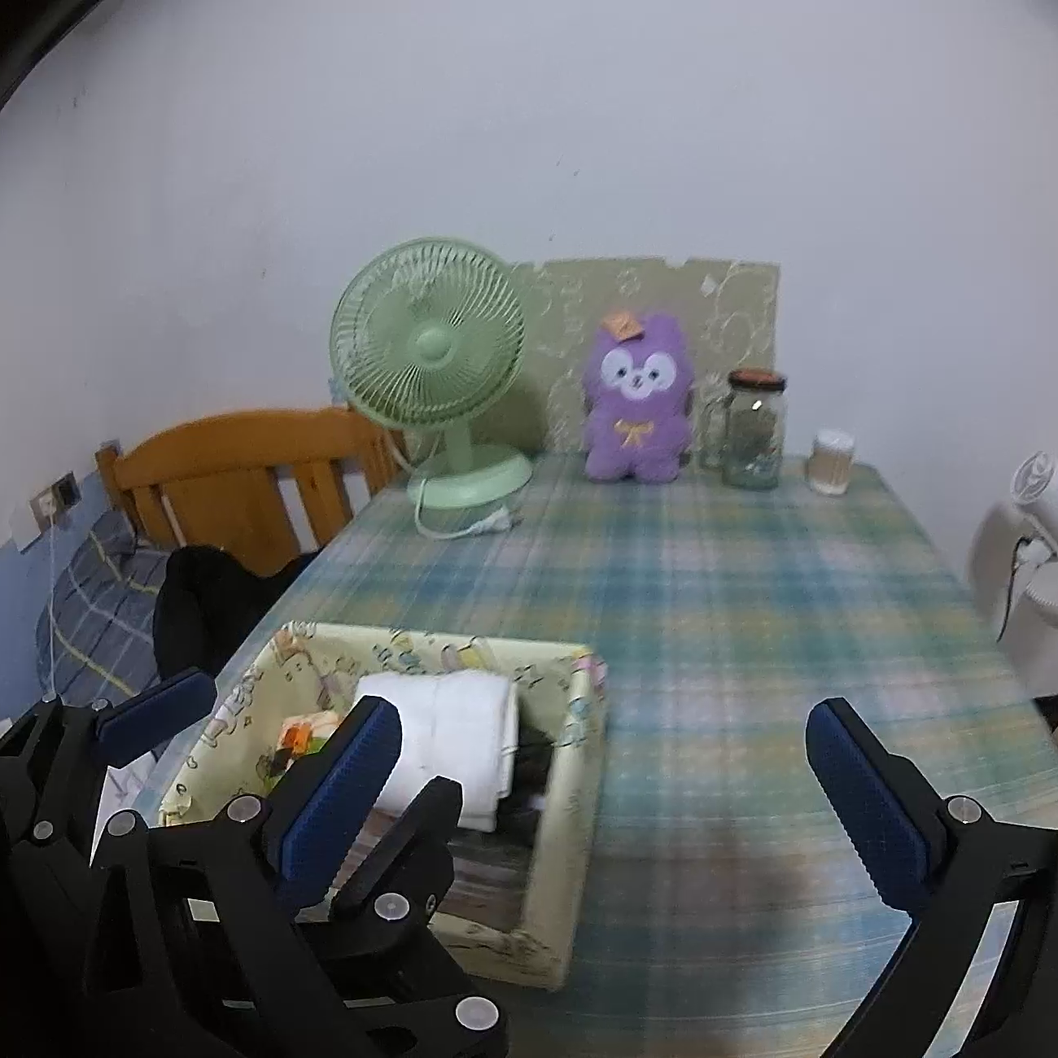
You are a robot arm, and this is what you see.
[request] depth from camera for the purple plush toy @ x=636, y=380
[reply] 58.8 centimeters
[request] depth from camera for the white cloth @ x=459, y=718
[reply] 21.5 centimeters
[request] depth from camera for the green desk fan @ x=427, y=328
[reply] 44.7 centimeters
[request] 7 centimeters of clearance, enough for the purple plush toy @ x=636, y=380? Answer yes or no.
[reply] No
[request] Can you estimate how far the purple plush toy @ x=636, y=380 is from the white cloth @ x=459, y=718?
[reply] 48.6 centimeters
